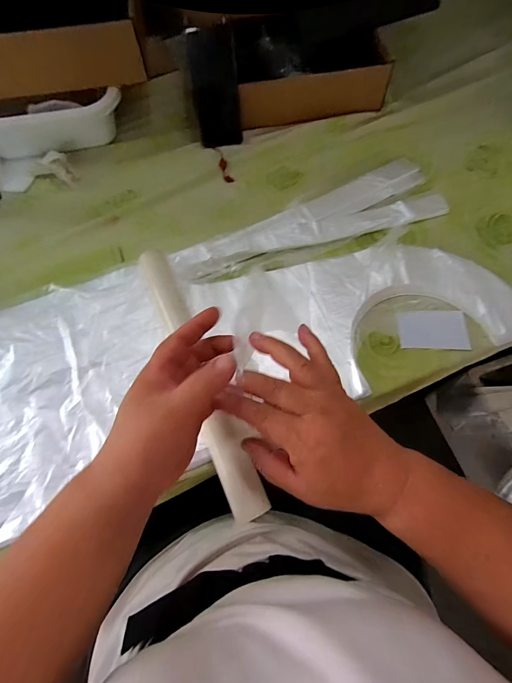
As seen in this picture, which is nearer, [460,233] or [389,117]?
[460,233]

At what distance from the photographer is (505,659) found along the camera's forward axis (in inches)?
8.38

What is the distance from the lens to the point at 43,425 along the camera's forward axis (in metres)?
0.395

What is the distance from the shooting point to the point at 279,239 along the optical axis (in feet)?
1.605

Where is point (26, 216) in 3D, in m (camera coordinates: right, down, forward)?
(-0.406, -0.220, 0.556)

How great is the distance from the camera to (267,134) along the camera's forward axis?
0.591m

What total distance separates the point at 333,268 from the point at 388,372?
0.168 metres

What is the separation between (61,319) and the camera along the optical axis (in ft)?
1.472

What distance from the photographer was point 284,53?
0.567 metres

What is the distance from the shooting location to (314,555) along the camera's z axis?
1.093ft

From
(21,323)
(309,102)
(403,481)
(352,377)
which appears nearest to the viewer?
(403,481)

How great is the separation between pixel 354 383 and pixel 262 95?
1.733 ft

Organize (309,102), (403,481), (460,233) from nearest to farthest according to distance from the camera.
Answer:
1. (403,481)
2. (460,233)
3. (309,102)

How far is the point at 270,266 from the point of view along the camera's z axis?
1.597 ft

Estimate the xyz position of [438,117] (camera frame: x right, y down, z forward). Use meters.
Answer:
(0.342, -0.421, 0.592)

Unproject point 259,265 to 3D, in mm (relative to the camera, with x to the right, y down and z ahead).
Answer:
(5, -117, 481)

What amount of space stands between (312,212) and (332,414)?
38.8cm

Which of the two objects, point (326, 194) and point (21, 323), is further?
point (326, 194)

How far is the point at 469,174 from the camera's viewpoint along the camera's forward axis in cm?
53.5

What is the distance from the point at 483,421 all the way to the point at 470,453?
131 millimetres

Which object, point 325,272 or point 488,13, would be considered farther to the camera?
point 488,13

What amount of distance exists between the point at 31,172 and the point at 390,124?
676 millimetres

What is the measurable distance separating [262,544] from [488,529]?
21.5 centimetres
